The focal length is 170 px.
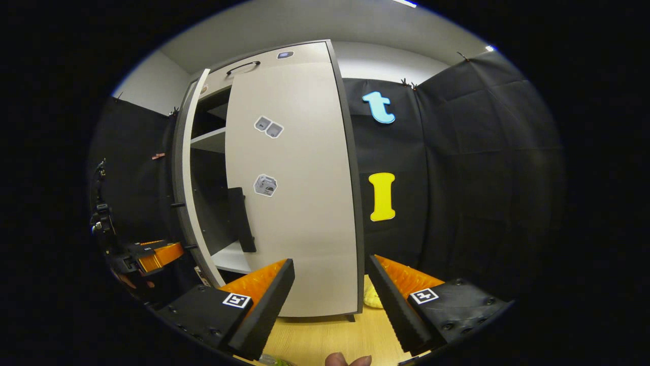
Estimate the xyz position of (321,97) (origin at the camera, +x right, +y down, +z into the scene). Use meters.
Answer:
(-0.010, -0.216, 0.298)

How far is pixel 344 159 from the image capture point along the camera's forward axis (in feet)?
0.998

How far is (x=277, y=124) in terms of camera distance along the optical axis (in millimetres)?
297

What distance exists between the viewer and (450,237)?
73.9 cm

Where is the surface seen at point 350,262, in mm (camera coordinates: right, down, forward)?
(54, 186, 319)

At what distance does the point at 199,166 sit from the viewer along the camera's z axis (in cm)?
44.7

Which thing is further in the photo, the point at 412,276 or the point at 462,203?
the point at 462,203

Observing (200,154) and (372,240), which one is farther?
(372,240)

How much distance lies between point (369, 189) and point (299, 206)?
0.702 metres

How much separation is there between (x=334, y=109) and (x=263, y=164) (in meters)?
0.191

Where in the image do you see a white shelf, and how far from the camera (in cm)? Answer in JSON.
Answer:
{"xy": [208, 142], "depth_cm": 41.4}

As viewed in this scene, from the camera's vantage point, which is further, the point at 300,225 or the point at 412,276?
the point at 300,225

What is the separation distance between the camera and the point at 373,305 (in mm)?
459

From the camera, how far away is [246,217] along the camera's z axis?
272 mm

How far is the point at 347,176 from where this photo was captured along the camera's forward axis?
306mm

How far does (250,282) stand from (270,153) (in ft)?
0.865

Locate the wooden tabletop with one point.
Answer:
(325, 337)

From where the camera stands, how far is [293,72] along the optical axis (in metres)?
0.294

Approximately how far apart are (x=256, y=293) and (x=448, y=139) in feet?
3.591
